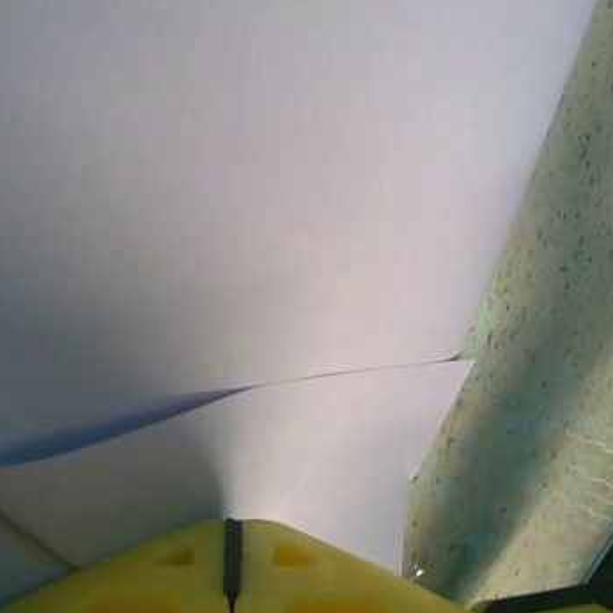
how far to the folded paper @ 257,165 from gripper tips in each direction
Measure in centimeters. Right: 0.2 cm, then up: 5.2 cm, then forward: 0.9 cm
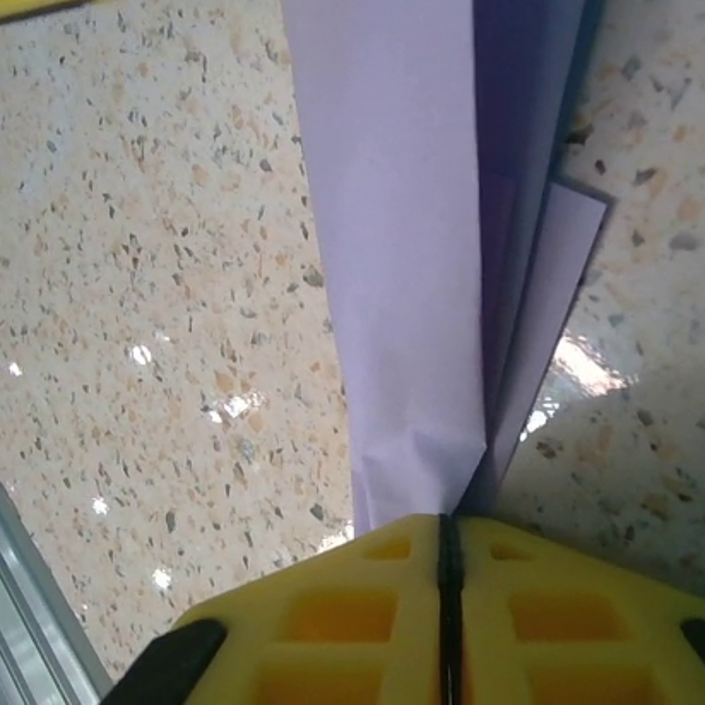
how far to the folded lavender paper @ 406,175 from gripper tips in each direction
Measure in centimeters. Left: 0.6 cm, then up: 4.9 cm, then forward: 1.5 cm
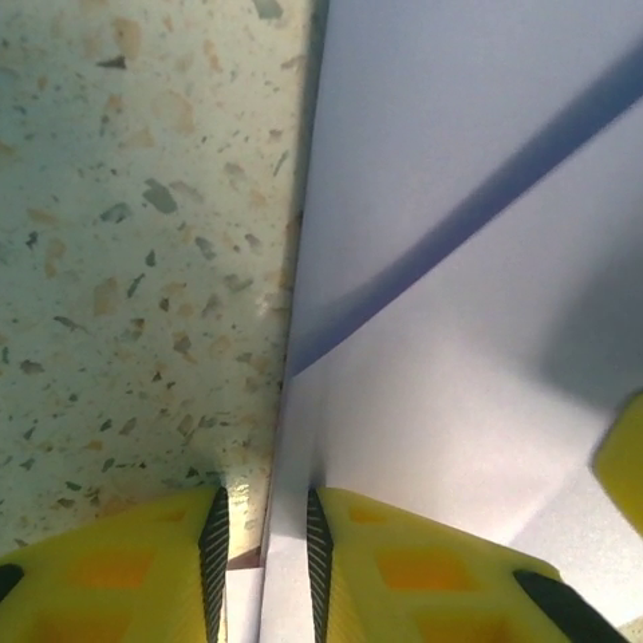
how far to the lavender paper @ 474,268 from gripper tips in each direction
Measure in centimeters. Right: 3.5 cm, then up: 4.0 cm, then forward: 1.7 cm
